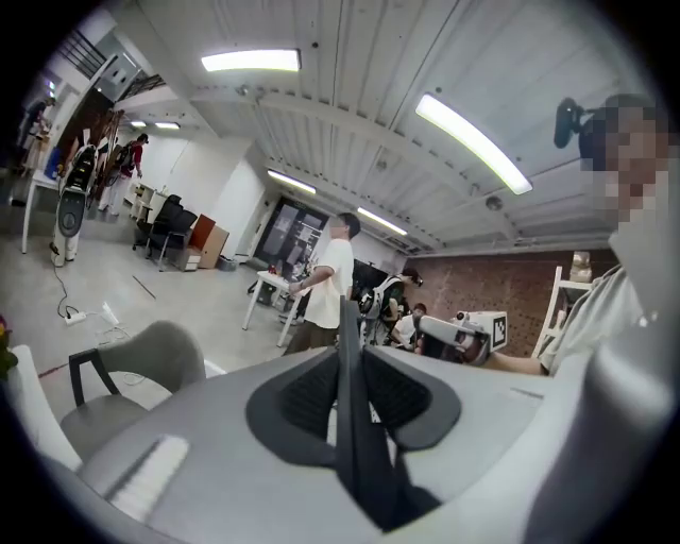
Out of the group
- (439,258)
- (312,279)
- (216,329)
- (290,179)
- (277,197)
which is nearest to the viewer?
(312,279)

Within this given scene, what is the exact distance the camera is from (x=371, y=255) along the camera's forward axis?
474.1 centimetres

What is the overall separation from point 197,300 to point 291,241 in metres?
3.15

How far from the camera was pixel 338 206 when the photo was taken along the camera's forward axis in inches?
160.35

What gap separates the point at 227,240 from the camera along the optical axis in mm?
3416

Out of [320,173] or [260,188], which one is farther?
[260,188]

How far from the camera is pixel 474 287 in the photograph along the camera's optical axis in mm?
2349

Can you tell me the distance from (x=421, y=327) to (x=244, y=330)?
2119 millimetres

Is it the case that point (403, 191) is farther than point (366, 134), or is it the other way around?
point (403, 191)

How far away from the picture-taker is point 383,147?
1.82 meters

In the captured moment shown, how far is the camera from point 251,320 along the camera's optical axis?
80.03 inches

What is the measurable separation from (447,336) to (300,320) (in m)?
2.90

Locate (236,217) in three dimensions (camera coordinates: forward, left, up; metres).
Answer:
(3.353, 2.584, 1.267)

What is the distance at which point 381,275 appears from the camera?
4753 mm

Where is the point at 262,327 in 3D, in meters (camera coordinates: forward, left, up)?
(2.020, 1.118, -0.814)

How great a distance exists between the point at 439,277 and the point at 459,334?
377.2 cm

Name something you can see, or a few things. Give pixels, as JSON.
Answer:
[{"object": "handset", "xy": [356, 447]}]

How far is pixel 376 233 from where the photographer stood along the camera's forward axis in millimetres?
4537
